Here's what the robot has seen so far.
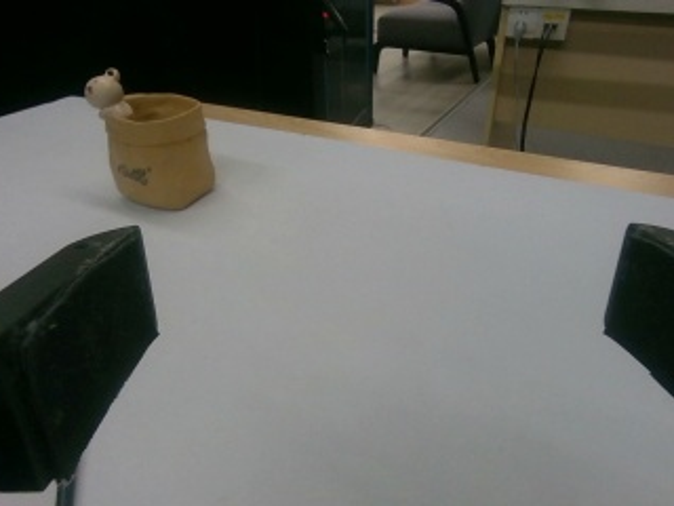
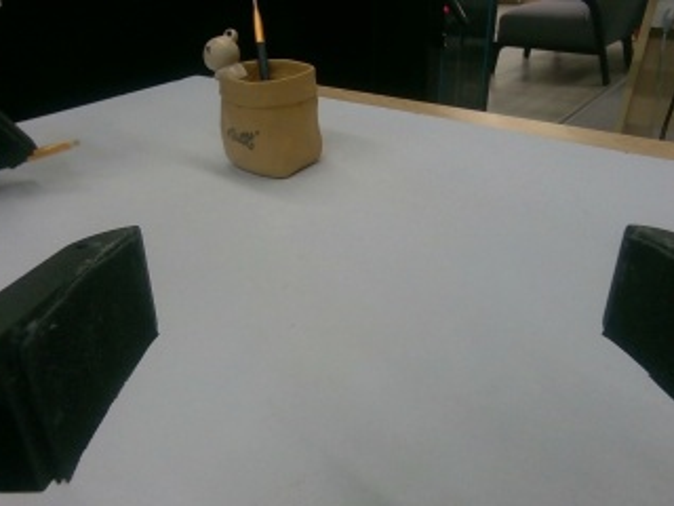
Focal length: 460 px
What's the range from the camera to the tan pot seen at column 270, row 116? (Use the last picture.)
0.343 m.
